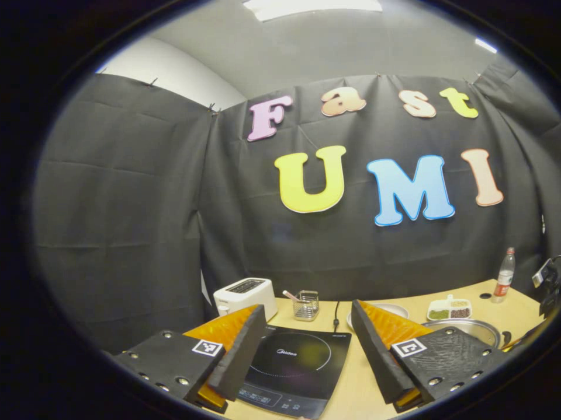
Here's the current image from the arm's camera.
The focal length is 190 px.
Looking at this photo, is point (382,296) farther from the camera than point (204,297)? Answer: No
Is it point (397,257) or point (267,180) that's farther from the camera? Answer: Point (267,180)
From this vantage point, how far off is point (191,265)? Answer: 0.934 m
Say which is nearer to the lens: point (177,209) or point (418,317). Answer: Point (418,317)
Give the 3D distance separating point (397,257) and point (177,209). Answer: 1.145 m
